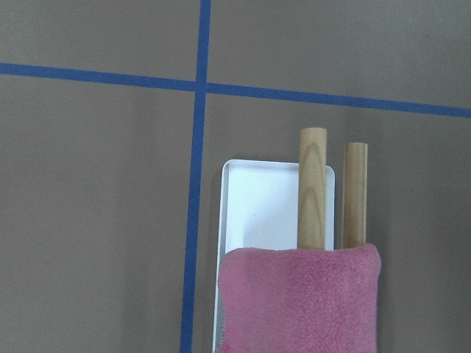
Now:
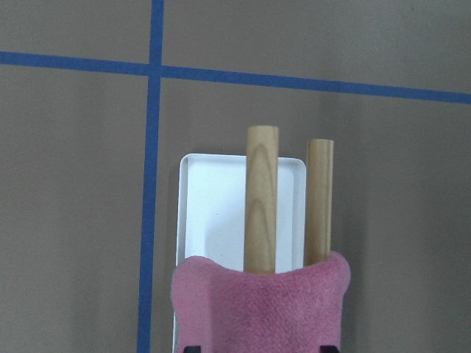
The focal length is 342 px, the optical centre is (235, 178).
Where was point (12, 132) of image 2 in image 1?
[77, 138]
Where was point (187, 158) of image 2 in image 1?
[228, 164]
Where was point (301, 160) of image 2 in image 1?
[330, 167]
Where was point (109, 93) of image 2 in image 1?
[161, 105]
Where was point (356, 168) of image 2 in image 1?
[379, 175]
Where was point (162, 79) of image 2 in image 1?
[206, 94]
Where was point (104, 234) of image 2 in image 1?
[154, 231]
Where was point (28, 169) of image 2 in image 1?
[90, 171]
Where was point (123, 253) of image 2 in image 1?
[170, 248]
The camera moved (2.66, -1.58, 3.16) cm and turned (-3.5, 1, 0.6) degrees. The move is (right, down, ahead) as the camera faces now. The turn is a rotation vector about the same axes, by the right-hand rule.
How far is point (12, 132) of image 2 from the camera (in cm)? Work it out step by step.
In image 1: (77, 138)
Lens distortion: small
With the camera's turn undone = (77, 138) rotated by (3.5, -1, -0.6) degrees = (68, 118)
Shift in x = 68 − 12 = 56 px
Pixels from centre = 68 − 235 = -167 px
Depth = (focal length × move right − pixels from centre × move ahead) / shift = (342 × 2.66 − (-167) × 3.16) / 56 = (909.72 − (-527.72)) / 56 = 1437.44 / 56 = 25.7 cm
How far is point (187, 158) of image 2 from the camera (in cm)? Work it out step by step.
In image 1: (228, 164)
Lens distortion: small
With the camera's turn undone = (228, 164) rotated by (3.5, -1, -0.6) degrees = (222, 143)
Shift in x = 222 − 187 = 35 px
Pixels from centre = 222 − 235 = -13 px
Depth = (focal length × move right − pixels from centre × move ahead) / shift = (342 × 2.66 − (-13) × 3.16) / 35 = (909.72 − (-41.08)) / 35 = 950.8 / 35 = 27.2 cm
